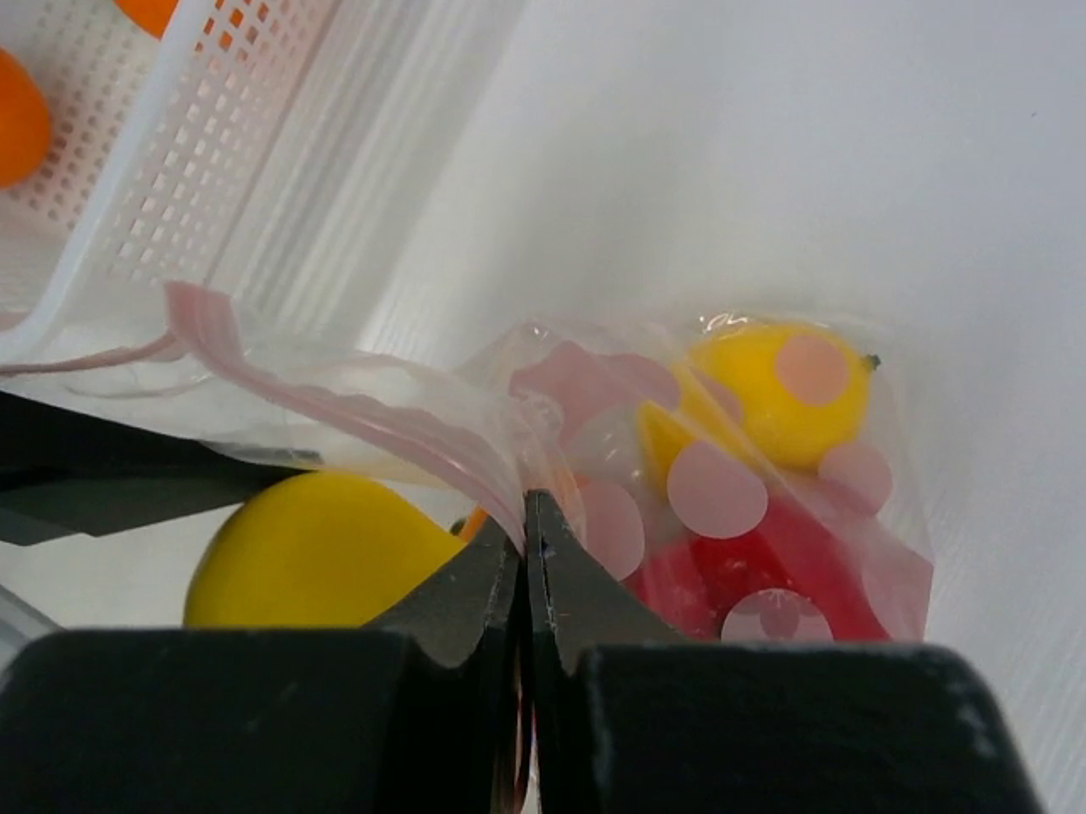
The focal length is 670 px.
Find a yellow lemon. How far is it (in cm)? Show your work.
Location: (778, 390)
Endpoints: (750, 327), (763, 457)
Span in the image = sqrt((763 - 750)^2 + (457 - 327)^2) = 131 px
Physical span: about 5.5 cm
Depth = focal length * physical span / span in the image = 670 * 5.5 / 131 = 28.1 cm
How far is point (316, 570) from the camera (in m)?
0.15
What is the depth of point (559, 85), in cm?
31.1
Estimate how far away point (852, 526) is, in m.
0.27
